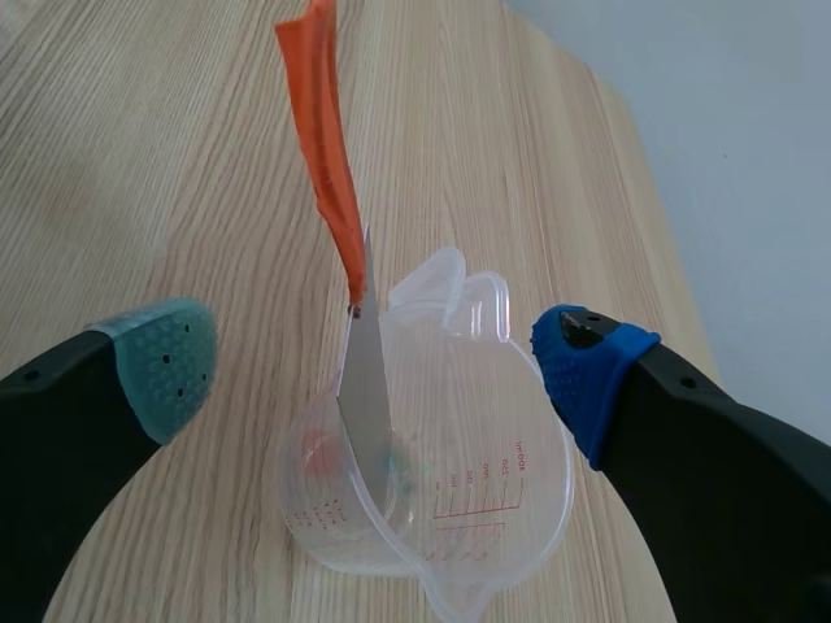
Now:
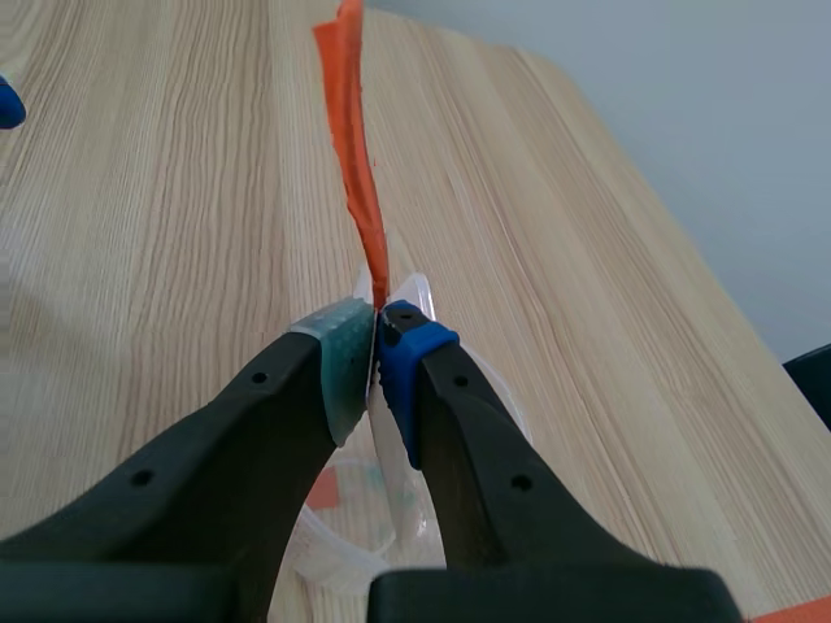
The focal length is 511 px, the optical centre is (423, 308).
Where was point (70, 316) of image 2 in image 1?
[112, 193]
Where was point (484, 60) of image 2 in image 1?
[560, 70]
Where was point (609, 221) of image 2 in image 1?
[634, 269]
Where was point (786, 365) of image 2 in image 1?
hidden
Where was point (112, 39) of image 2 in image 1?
out of view
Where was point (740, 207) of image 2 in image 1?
[741, 292]
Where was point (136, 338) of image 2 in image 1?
[176, 239]
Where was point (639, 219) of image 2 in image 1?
[659, 276]
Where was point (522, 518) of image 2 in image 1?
on the gripper
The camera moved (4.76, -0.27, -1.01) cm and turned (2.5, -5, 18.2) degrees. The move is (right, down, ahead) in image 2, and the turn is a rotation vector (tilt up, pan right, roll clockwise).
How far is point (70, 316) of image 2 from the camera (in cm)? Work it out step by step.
Match in image 1: (112, 193)
Lens distortion: small
With the camera's turn undone = (112, 193) rotated by (-2.5, 5, -18.2) degrees = (155, 311)
Disparity in x = 155 - 70 = 85 px
Pixels from centre = 155 - 423 = -268 px
Depth = (focal length * move right - pixels from centre * move ahead) / disparity = (511 * 4.76 - (-268) * (-1.01)) / 85 = (2432.36 - 270.68) / 85 = 2161.68 / 85 = 25.4 cm
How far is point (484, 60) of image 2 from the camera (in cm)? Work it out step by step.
Match in image 1: (560, 70)
Lens distortion: small
With the camera's turn undone = (560, 70) rotated by (-2.5, 5, -18.2) degrees = (526, 54)
Disparity in x = 526 - 484 = 42 px
Pixels from centre = 526 - 423 = 103 px
Depth = (focal length * move right - pixels from centre * move ahead) / disparity = (511 * 4.76 - 103 * (-1.01)) / 42 = (2432.36 - (-104.03)) / 42 = 2536.39 / 42 = 60.4 cm
